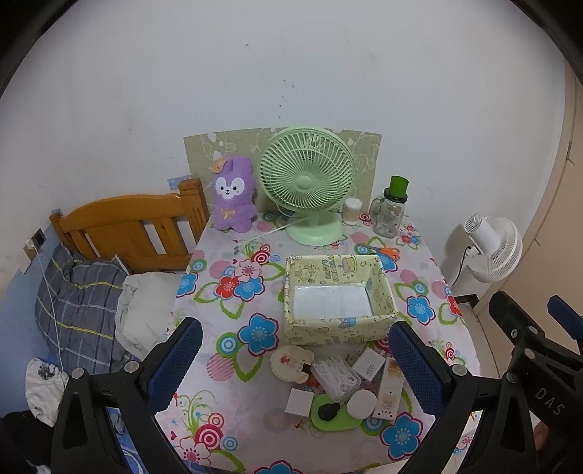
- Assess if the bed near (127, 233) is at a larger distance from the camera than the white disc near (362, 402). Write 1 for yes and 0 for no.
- 1
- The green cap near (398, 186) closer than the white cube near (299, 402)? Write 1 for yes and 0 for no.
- 0
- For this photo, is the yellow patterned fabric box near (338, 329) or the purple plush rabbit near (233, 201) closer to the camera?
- The yellow patterned fabric box
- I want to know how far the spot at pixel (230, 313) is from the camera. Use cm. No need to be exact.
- Roughly 46 cm
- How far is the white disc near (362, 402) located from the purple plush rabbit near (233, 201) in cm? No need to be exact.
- Roughly 58 cm
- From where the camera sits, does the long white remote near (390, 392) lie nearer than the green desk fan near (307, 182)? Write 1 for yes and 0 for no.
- 1
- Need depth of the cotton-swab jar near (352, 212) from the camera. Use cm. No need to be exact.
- Roughly 66 cm
